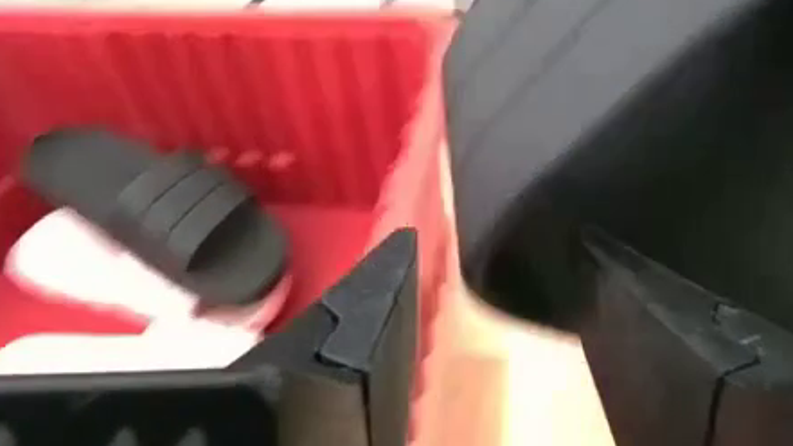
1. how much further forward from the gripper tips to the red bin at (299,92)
14.3 inches
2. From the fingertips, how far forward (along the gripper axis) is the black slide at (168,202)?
11.4 inches
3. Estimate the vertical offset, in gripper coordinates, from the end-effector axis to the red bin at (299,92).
Down 2.6 inches
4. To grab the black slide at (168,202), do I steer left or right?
Left
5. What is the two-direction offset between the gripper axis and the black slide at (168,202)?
Left 8.4 inches, down 5.1 inches
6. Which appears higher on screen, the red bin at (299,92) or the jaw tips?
The red bin at (299,92)
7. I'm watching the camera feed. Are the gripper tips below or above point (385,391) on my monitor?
Above
